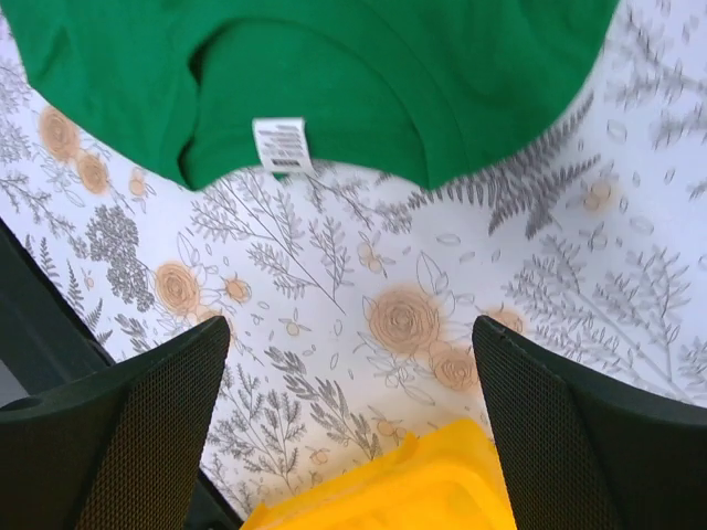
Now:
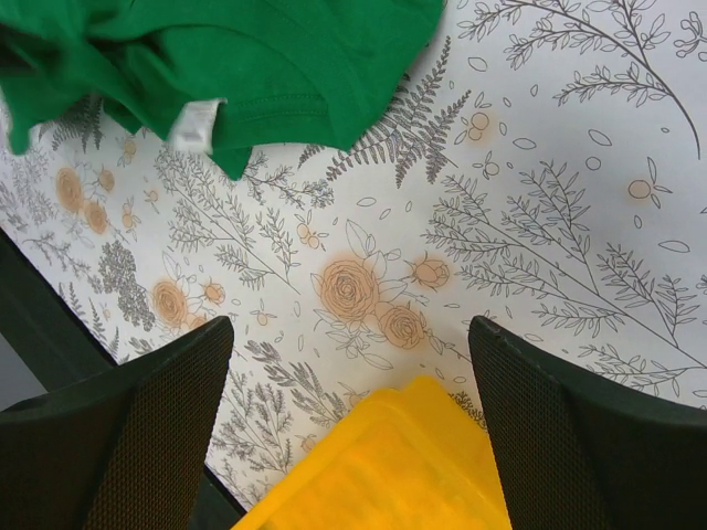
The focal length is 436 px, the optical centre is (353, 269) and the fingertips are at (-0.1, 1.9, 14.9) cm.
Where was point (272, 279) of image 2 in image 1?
[314, 292]
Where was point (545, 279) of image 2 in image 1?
[621, 356]
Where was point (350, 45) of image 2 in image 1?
[472, 83]
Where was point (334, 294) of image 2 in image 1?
[386, 322]
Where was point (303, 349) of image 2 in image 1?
[335, 368]
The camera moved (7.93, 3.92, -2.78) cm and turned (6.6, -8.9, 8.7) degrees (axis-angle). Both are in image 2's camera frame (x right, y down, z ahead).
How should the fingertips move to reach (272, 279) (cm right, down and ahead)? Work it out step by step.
In image 1: (314, 292)
Lens distortion: small
Without the rotation = (314, 292) rotated by (-6.6, 8.9, -8.7) degrees = (389, 343)
Parallax in x = 389 - 272 = 117 px
Pixels from centre = 389 - 353 = 36 px
Depth = (focal length * move right - pixels from centre * move ahead) / parallax = (436 * 7.93 - 36 * (-2.78)) / 117 = (3457.48 - (-100.08)) / 117 = 3557.56 / 117 = 30.4 cm
Right of the camera = (x - centre x) * depth / focal length = (272 - 353) * 30.4 / 436 = -5.6 cm
Down from the camera = (y - centre y) * depth / focal length = (279 - 269) * 30.4 / 436 = 0.7 cm
From the fingertips = (right, down, depth) - fingertips = (-5.6, 0.7, 30.4) - (-0.1, 1.9, 14.9) = (-5.5, -1.2, 15.5) cm
If I closed now, would that point be between the fingertips? no
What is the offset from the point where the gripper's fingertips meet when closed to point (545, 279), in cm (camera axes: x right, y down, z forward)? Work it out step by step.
In image 1: (621, 356)
Lens distortion: small
Without the rotation = (621, 356) rotated by (-6.6, 8.9, -8.7) degrees = (751, 370)
Parallax in x = 751 - 545 = 206 px
Pixels from centre = 751 - 353 = 398 px
Depth = (focal length * move right - pixels from centre * move ahead) / parallax = (436 * 7.93 - 398 * (-2.78)) / 206 = (3457.48 - (-1106.44)) / 206 = 4563.92 / 206 = 22.2 cm
Right of the camera = (x - centre x) * depth / focal length = (545 - 353) * 22.2 / 436 = 9.8 cm
Down from the camera = (y - centre y) * depth / focal length = (279 - 269) * 22.2 / 436 = 0.5 cm
From the fingertips = (right, down, depth) - fingertips = (9.8, 0.5, 22.2) - (-0.1, 1.9, 14.9) = (9.9, -1.4, 7.3) cm
If I closed now, would that point be between the fingertips? no
